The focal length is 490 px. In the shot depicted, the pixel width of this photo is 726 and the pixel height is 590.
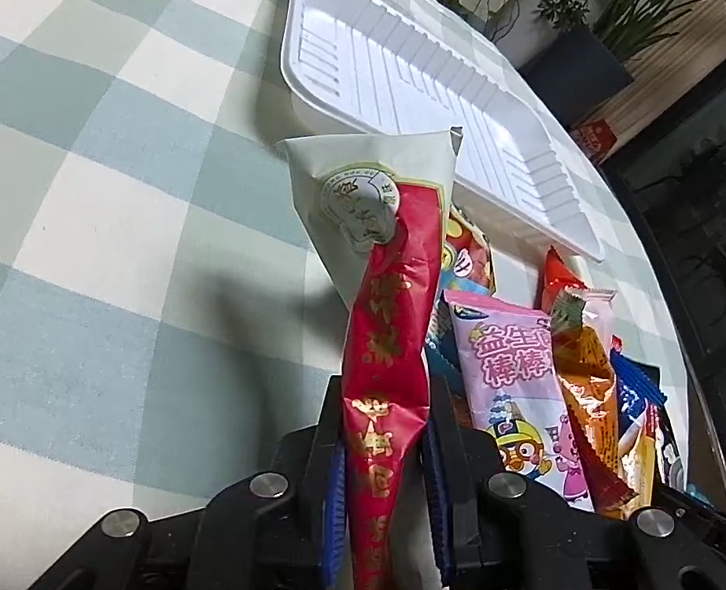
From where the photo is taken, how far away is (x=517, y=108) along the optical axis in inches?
16.97

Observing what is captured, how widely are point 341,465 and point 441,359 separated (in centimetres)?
9.9

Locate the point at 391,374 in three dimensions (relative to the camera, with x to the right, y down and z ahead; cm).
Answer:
(0.6, 1.6, 9.7)

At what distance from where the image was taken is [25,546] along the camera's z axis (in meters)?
0.089

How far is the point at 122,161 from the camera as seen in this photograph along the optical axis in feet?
0.546

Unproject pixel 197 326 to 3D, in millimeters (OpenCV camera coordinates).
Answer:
(-55, 11, 156)

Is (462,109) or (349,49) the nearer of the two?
(349,49)

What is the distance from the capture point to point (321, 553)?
2.60 inches

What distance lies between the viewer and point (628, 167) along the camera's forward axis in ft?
8.658

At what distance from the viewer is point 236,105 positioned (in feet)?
0.736

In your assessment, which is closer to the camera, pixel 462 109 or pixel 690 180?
pixel 462 109

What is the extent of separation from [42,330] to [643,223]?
2953 millimetres

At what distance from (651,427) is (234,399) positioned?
0.214 m

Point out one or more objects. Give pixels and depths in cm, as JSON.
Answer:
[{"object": "cream-and-red snack packet", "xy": [382, 267], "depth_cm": 10.1}]

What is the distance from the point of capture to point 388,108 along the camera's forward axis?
12.18 inches

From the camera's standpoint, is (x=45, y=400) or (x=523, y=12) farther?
(x=523, y=12)

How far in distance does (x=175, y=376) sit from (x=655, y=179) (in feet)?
10.276

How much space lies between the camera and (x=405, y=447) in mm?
94
